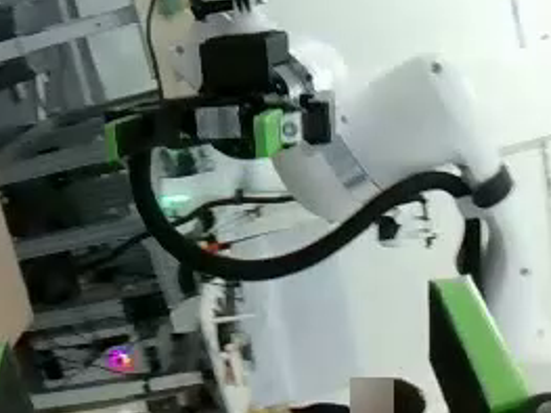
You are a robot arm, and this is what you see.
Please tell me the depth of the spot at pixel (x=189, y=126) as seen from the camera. 525 mm.
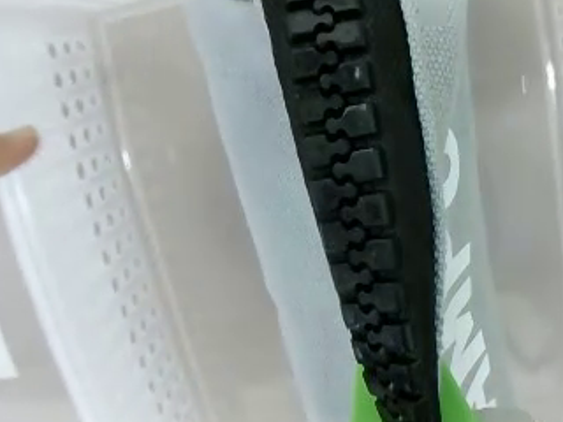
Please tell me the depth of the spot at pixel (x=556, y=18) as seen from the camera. 230 mm.
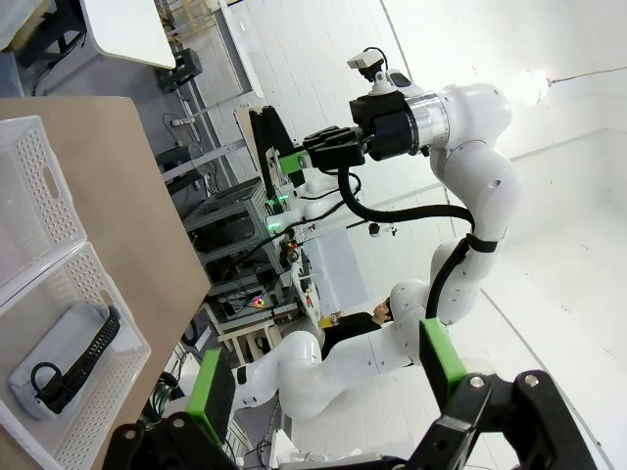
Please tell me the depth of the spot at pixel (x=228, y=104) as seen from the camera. 3656 mm.
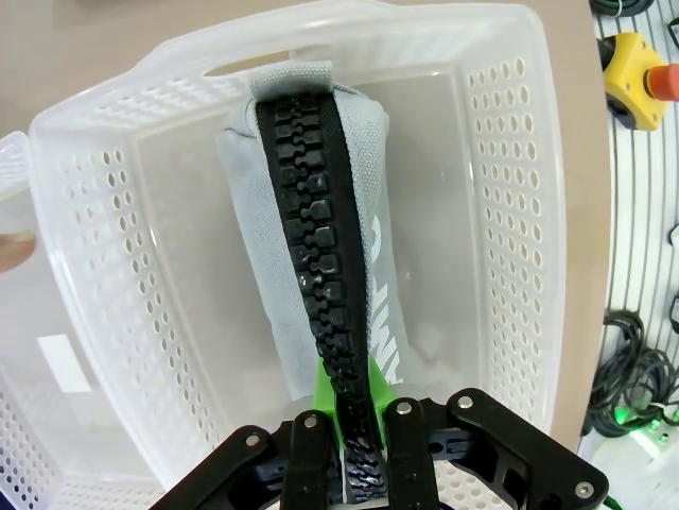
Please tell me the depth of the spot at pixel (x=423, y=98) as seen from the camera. 191 mm.
